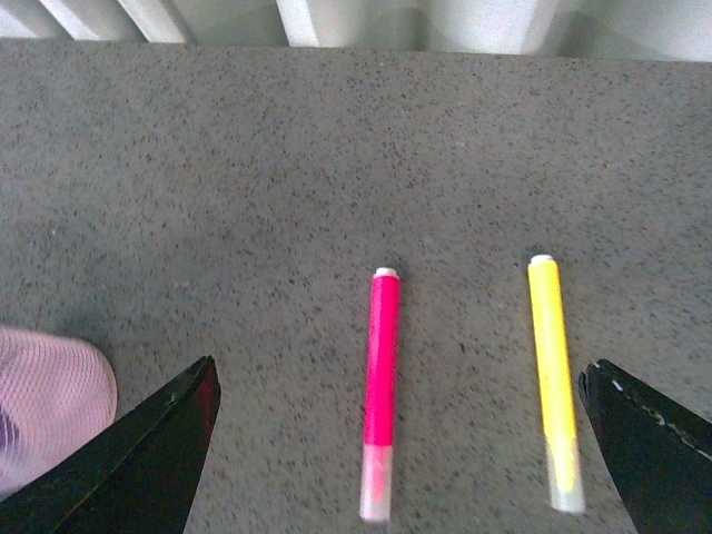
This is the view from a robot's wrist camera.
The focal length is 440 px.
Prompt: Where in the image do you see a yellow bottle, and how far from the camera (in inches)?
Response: no yellow bottle in view

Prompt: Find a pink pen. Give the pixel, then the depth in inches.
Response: <382, 378>, 9.3 in

